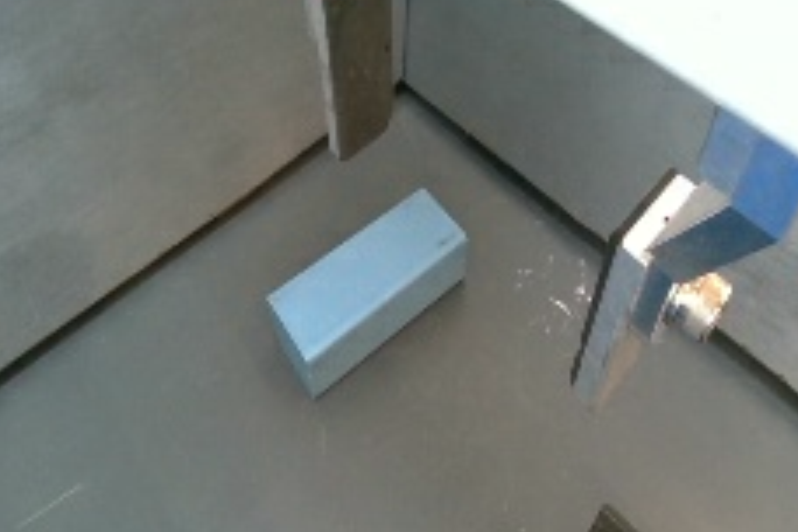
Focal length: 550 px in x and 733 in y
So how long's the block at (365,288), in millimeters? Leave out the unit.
102
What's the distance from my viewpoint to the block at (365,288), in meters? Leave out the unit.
0.276
